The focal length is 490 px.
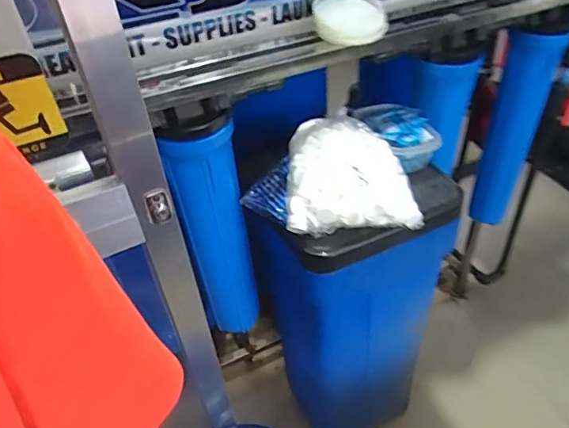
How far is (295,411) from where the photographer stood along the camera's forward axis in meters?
1.387

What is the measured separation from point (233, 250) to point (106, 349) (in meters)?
0.630

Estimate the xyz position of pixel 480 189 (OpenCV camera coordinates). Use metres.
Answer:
(0.536, -0.066, 1.303)

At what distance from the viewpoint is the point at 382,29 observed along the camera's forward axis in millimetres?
744

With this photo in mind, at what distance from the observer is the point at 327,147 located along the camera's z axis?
789mm

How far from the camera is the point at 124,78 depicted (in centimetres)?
49.9

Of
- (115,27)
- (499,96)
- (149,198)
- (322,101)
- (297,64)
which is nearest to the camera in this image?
(115,27)

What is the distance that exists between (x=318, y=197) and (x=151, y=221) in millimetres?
268

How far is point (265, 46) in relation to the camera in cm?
80.4

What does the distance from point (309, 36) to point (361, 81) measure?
65.3 cm

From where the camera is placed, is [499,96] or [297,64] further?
[499,96]

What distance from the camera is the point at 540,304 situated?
5.047ft

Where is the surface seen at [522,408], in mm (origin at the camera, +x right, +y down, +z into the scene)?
(680, 555, 1331)

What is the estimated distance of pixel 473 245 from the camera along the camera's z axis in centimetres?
155.7

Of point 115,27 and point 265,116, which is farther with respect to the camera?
point 265,116

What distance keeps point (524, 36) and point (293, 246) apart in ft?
1.959

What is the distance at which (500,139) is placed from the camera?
126.3cm

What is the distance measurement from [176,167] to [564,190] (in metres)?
1.687

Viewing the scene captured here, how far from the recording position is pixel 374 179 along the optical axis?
75.3 centimetres

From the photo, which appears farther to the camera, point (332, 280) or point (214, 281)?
point (214, 281)

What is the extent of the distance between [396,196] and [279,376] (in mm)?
887

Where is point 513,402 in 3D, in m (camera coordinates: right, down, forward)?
(0.662, 0.542, 1.346)

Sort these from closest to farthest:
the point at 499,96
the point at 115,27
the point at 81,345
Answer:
the point at 81,345 → the point at 115,27 → the point at 499,96
